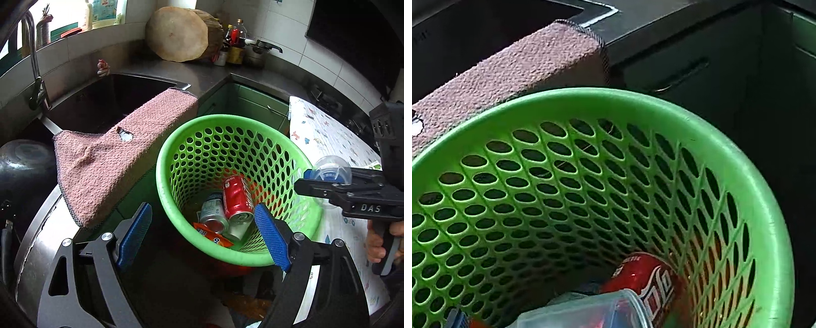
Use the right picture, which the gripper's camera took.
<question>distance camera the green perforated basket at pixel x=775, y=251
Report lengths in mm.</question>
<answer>around 163 millimetres</answer>
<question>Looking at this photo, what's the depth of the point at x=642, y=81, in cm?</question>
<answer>around 45.4 centimetres</answer>
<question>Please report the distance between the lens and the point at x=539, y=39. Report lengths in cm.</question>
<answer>around 39.7 centimetres</answer>
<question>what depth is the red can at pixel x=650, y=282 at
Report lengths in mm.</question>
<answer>around 293 millimetres</answer>
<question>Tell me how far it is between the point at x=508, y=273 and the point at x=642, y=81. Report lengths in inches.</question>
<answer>around 11.3 inches</answer>
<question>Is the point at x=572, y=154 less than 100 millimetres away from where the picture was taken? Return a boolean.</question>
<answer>false</answer>
